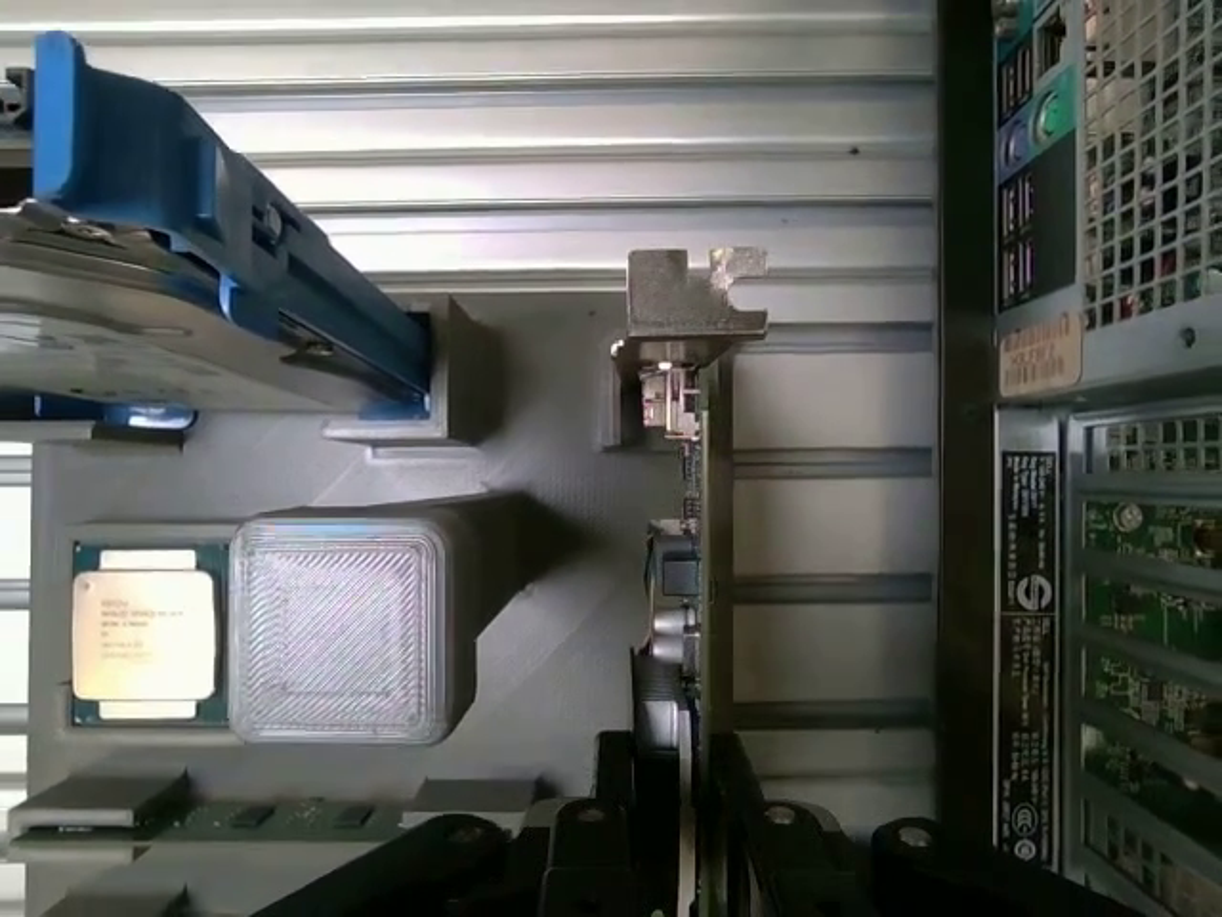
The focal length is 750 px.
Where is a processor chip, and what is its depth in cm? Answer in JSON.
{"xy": [142, 621], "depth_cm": 21.4}
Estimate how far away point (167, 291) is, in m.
0.099
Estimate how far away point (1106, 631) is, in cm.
20.1
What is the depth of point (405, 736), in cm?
8.9
